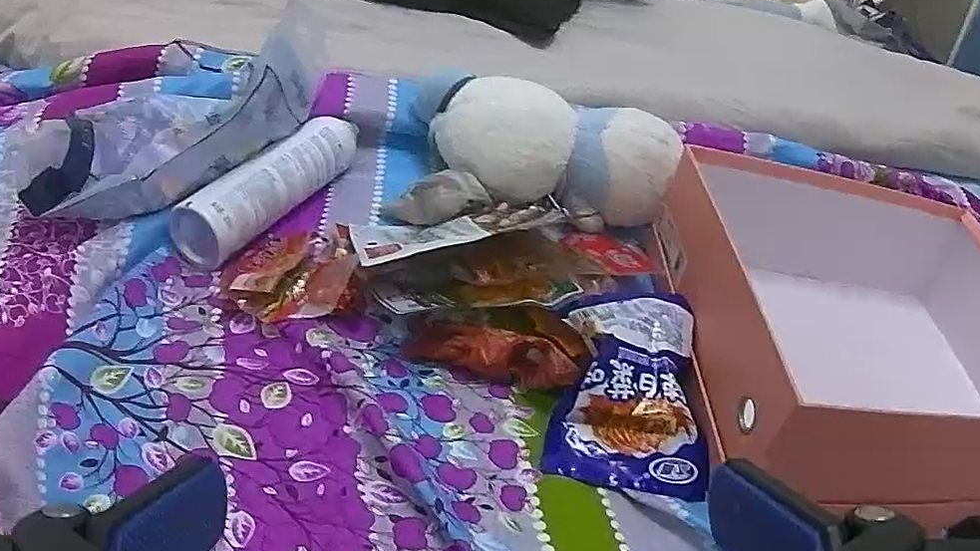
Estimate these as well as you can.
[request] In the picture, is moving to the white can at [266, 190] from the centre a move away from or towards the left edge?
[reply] towards
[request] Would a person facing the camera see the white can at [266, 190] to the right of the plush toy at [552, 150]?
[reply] yes
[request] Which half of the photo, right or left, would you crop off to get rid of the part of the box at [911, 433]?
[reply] right
